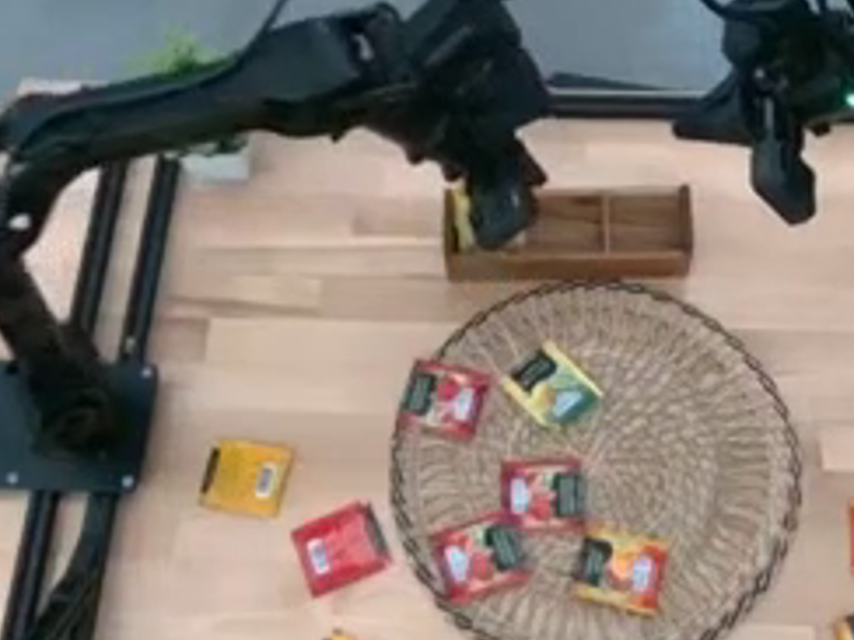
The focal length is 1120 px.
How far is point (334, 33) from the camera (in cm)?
75.7
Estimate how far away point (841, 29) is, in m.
0.701
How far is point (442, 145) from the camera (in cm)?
84.7
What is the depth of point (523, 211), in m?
0.838
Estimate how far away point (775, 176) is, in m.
0.684
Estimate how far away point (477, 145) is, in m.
0.864
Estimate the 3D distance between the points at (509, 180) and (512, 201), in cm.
2.0
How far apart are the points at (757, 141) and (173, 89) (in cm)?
37.4
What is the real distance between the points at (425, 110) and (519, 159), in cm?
10.2
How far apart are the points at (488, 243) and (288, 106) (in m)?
0.195
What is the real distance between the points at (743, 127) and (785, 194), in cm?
6.3
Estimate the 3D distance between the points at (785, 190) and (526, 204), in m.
0.222
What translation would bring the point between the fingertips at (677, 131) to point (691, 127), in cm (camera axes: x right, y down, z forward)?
0.8, 0.0, -2.0
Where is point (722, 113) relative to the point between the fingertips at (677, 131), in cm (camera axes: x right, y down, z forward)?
2.6, -0.6, -4.1
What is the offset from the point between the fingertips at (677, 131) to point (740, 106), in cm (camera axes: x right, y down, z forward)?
3.4, -0.6, -6.8
